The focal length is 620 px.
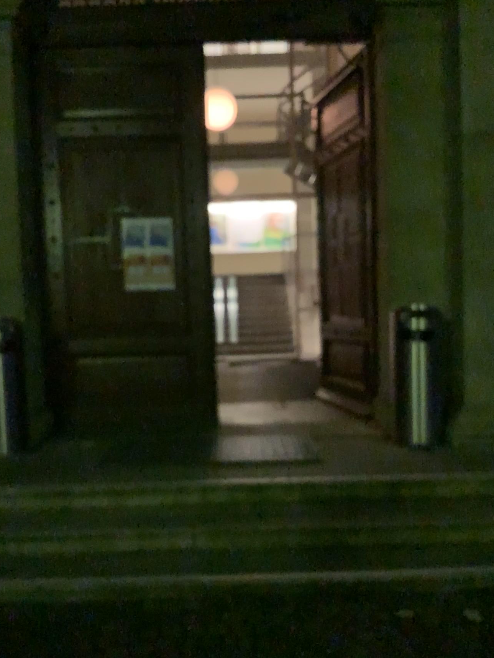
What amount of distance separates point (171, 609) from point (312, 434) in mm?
2097

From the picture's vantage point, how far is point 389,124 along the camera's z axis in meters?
4.99

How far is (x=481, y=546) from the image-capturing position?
3457 millimetres

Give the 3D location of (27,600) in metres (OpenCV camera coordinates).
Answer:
(-1.11, 1.38, 3.15)

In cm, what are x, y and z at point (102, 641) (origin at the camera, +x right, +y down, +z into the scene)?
(-66, 143, 284)

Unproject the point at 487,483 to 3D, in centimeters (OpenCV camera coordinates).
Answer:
(149, 96, 389)

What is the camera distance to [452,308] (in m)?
4.87

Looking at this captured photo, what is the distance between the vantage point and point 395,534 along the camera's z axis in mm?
3542

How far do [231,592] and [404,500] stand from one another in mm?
1225

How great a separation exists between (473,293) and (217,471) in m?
2.32

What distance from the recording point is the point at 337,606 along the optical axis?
3052 millimetres

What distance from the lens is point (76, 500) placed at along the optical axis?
3782 mm

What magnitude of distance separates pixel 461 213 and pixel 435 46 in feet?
4.37

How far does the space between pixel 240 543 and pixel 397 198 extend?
117 inches

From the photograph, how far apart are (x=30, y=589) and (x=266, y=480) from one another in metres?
1.50

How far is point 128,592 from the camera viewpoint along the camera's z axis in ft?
10.5

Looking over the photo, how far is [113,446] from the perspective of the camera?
4703mm

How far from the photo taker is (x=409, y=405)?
4.60 meters
